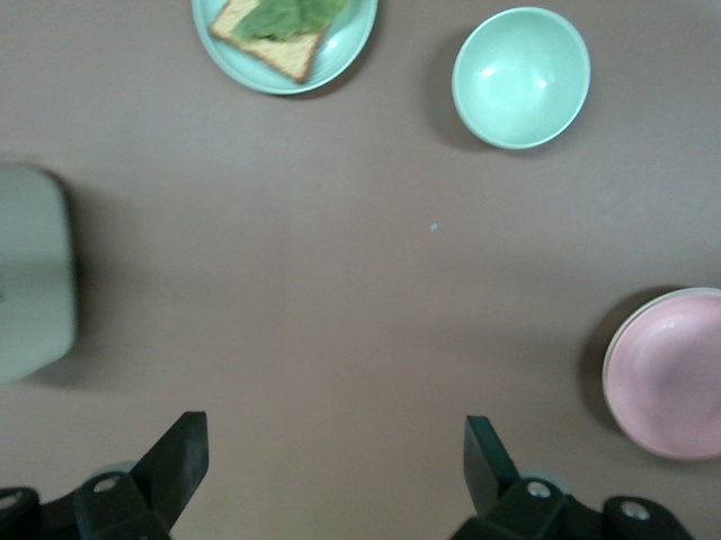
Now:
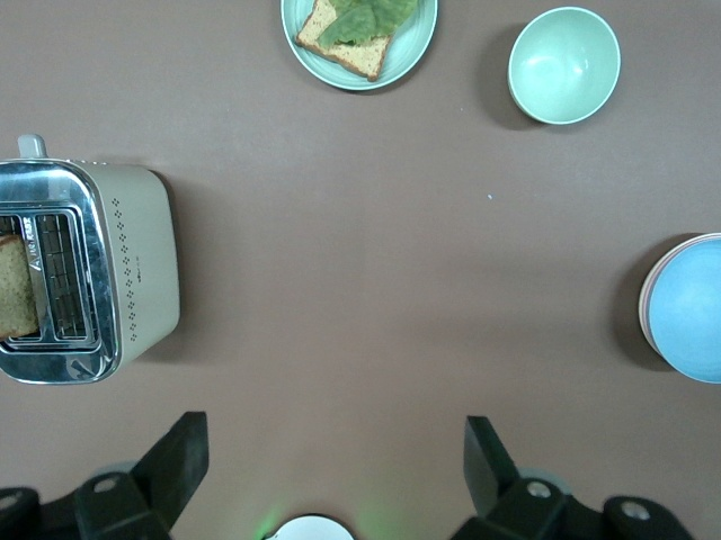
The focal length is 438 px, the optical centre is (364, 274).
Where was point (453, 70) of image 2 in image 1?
[396, 76]
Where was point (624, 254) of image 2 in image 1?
[590, 305]
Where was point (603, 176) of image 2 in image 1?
[568, 211]
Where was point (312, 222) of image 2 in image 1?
[227, 242]
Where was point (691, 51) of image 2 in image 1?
[680, 70]
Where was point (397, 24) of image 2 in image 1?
[328, 18]
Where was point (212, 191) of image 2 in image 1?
[116, 200]
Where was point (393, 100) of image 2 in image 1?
[325, 108]
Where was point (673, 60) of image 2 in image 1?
[658, 80]
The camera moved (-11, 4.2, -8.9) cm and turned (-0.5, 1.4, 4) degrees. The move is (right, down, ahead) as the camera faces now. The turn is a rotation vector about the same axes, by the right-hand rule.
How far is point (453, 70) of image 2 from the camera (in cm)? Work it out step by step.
Same point in image 1: (396, 76)
Lens distortion: small
With the camera's turn undone = (396, 76) rotated by (0.5, -1.4, -4) degrees = (371, 70)
Disparity in x = 371 - 453 = -82 px
Pixels from centre = 371 - 364 = 7 px
Depth = (focal length * move right - pixels from centre * move ahead) / disparity = (438 * (-11) - 7 * (-8.9)) / (-82) = (-4818 - (-62.3)) / (-82) = -4755.7 / (-82) = 58.0 cm
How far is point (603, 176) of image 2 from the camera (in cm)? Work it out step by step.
Same point in image 1: (568, 211)
Lens distortion: small
With the camera's turn undone = (568, 211) rotated by (0.5, -1.4, -4) degrees = (550, 194)
Disparity in x = 550 - 603 = -53 px
Pixels from centre = 550 - 364 = 186 px
Depth = (focal length * move right - pixels from centre * move ahead) / disparity = (438 * (-11) - 186 * (-8.9)) / (-53) = (-4818 - (-1655.4)) / (-53) = -3162.6 / (-53) = 59.7 cm
